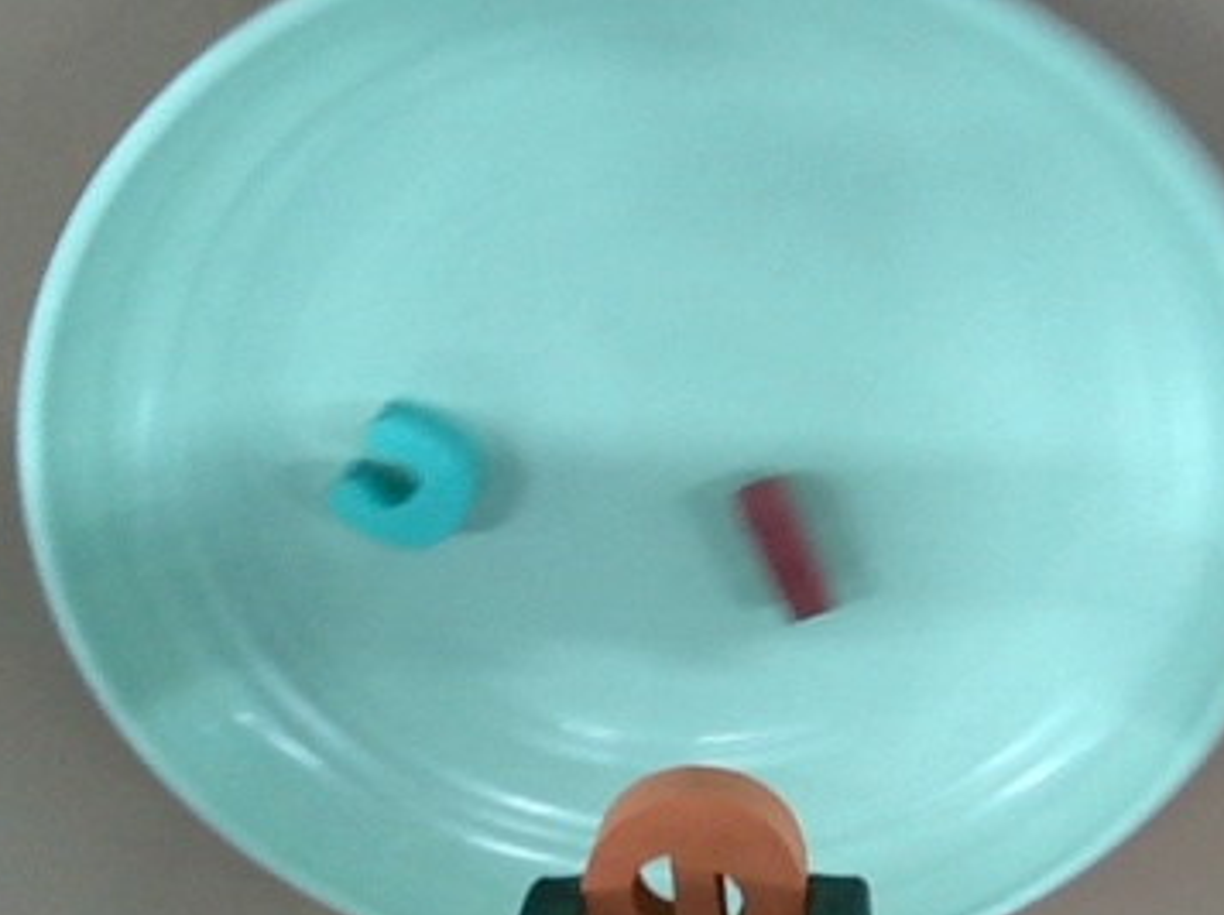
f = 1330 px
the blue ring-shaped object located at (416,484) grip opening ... 0.8 inches.
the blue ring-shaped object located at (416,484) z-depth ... 8.7 inches.
